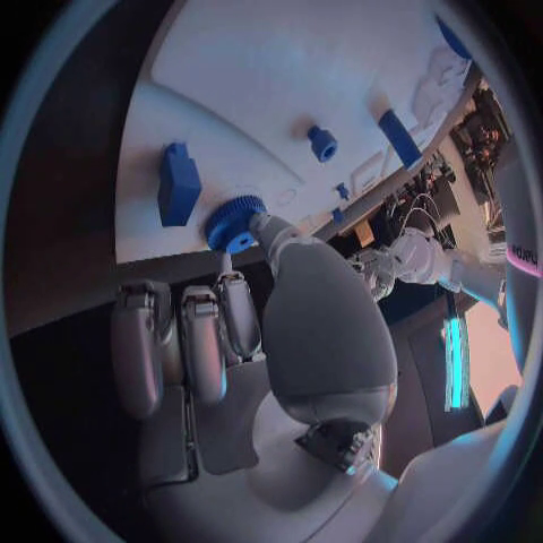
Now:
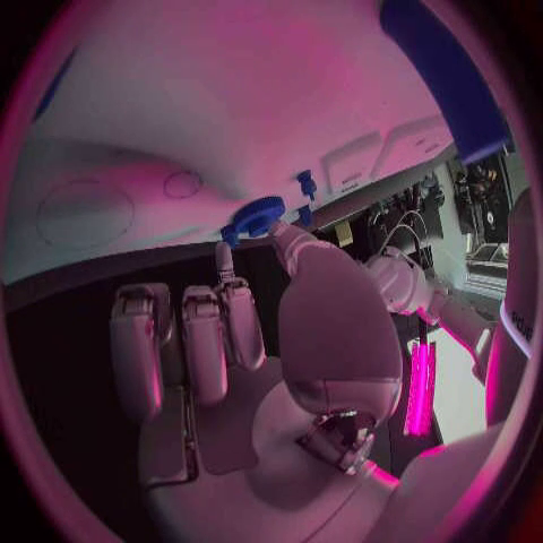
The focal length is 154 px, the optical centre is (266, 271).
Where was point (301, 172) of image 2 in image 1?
[338, 184]
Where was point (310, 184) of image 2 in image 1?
[345, 191]
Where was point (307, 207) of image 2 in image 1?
[338, 209]
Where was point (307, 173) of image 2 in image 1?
[342, 184]
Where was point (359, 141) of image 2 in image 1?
[371, 159]
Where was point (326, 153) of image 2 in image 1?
[353, 170]
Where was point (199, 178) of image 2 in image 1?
[294, 193]
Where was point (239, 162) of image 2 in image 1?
[314, 183]
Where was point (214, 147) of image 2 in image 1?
[309, 176]
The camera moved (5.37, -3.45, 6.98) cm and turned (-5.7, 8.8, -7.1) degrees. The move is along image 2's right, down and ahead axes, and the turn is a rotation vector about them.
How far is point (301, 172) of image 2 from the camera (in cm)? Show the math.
Same point in image 1: (338, 184)
Lens distortion: too large to triangulate
Depth by eye ~ 12.0 cm
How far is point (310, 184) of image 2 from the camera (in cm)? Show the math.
Same point in image 1: (345, 191)
Lens distortion: too large to triangulate
Depth by eye ~ 12.2 cm
